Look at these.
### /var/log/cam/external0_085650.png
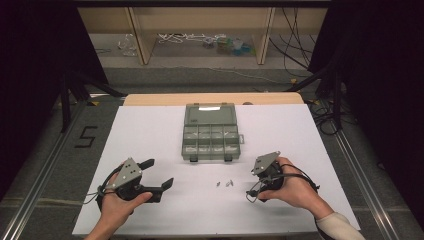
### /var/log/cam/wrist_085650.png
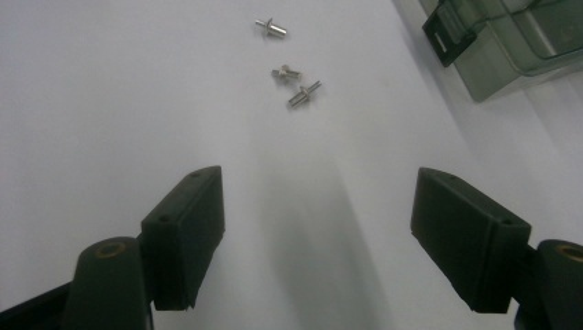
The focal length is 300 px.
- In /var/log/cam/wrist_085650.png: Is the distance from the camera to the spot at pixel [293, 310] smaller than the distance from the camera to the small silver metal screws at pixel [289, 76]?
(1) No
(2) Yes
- (2)
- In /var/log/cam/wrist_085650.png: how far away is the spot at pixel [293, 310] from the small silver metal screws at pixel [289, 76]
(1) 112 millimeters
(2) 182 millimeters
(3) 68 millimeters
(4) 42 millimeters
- (1)
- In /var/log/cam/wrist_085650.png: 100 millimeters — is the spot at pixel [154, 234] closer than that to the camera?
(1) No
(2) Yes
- (2)
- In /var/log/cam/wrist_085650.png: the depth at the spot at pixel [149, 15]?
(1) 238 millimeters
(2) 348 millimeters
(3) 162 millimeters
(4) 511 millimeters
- (3)
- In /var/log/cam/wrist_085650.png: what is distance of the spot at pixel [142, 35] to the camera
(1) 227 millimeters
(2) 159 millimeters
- (2)
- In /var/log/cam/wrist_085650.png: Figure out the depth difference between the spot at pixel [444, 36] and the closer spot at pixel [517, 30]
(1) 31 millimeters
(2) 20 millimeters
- (1)
